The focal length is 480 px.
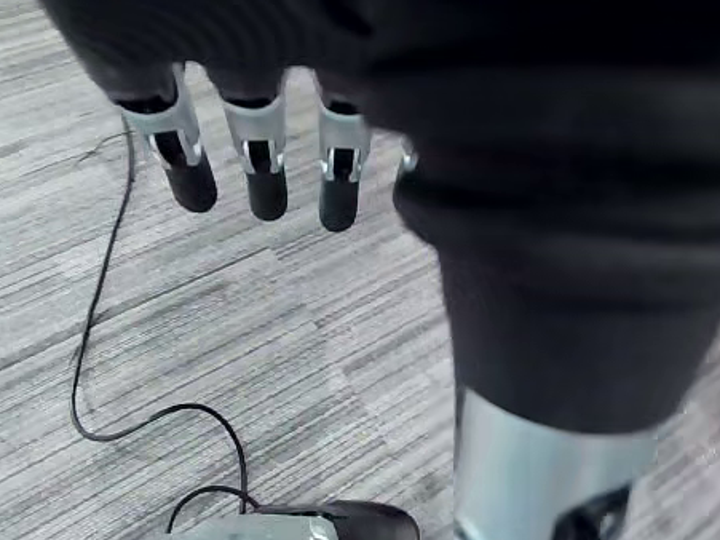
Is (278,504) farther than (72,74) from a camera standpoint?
No

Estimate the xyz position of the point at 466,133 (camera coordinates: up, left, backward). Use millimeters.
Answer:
(14, -11, -51)

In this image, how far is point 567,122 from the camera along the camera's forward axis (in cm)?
4.8

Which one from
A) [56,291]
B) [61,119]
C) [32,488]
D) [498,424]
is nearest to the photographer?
[498,424]

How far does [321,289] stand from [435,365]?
0.173 meters

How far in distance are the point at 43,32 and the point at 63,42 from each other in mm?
33

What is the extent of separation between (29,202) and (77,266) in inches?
4.26

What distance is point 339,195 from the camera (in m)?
0.173

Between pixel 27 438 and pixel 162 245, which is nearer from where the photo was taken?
pixel 27 438

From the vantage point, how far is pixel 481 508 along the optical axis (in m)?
0.072

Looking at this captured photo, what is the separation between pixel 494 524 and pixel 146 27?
83 mm

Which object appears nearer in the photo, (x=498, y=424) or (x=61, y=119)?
(x=498, y=424)

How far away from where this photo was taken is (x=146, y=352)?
0.530 metres

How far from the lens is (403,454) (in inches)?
21.95

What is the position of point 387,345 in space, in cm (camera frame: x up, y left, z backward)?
(-9.8, -3.2, -61.1)

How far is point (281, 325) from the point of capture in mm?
583

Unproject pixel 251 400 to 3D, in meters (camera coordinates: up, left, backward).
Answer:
(-0.150, 0.127, -0.541)

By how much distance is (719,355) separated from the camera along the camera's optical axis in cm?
66.9

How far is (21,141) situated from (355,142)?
0.646 m

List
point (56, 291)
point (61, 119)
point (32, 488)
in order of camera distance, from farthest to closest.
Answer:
point (61, 119)
point (56, 291)
point (32, 488)

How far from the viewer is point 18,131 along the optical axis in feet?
2.027

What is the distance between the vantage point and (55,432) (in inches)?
18.97

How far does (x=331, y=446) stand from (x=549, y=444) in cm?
51.9
